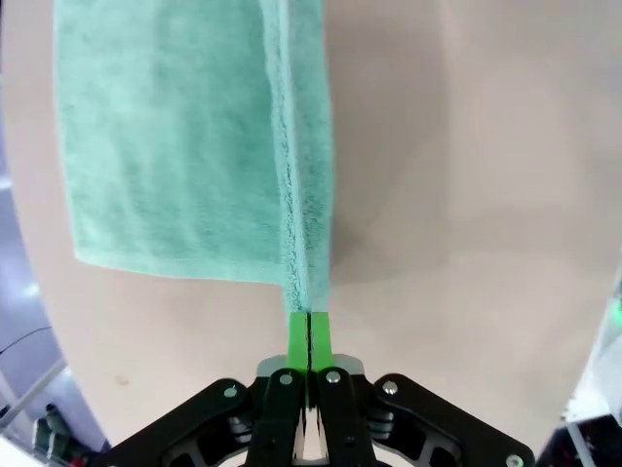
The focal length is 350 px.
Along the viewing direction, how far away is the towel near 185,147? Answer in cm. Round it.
Approximately 24 cm
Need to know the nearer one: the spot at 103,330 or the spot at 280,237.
The spot at 280,237
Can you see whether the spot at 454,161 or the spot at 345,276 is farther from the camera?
The spot at 345,276
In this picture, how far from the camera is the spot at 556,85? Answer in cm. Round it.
Approximately 19 cm
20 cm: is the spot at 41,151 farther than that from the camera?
Yes
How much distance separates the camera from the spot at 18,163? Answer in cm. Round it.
Approximately 28 cm
